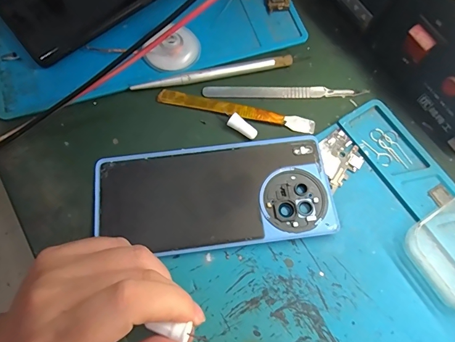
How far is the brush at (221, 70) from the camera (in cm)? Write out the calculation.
Edges: (129, 89), (293, 59)
Actual size parallel to the image plane ≈ 13.0 cm
Size in pixels = sqrt((293 - 129)^2 + (89 - 59)^2) = 167 px
Focal length ≈ 350 px
Depth = focal length * actual size / size in pixels = 350 * 13.0 / 167 = 27.2 cm
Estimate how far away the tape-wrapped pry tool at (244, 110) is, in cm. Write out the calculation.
Edges: (158, 94), (314, 128)
Actual size parallel to the image plane ≈ 12.2 cm
Size in pixels = sqrt((314 - 158)^2 + (128 - 94)^2) = 160 px
Depth = focal length * actual size / size in pixels = 350 * 12.2 / 160 = 26.7 cm
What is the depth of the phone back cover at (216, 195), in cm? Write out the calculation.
Edges: (94, 212), (329, 185)
Actual size parallel to the image plane ≈ 16.4 cm
Size in pixels = sqrt((329 - 94)^2 + (212 - 185)^2) = 237 px
Depth = focal length * actual size / size in pixels = 350 * 16.4 / 237 = 24.2 cm
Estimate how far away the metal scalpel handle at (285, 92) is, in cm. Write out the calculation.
Edges: (202, 92), (369, 92)
Actual size parallel to the image plane ≈ 13.2 cm
Size in pixels = 369 - 202 = 167 px
Depth = focal length * actual size / size in pixels = 350 * 13.2 / 167 = 27.7 cm
